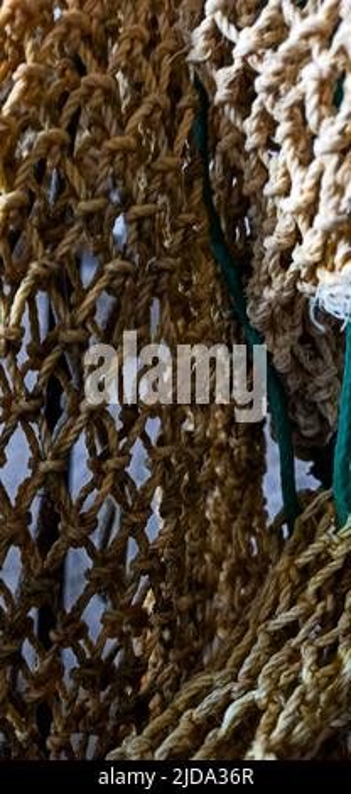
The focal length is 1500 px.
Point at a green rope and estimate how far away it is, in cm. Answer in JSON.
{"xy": [245, 321], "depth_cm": 117.8}
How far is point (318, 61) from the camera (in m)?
1.048
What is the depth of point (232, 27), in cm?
112.2
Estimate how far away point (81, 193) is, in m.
1.091
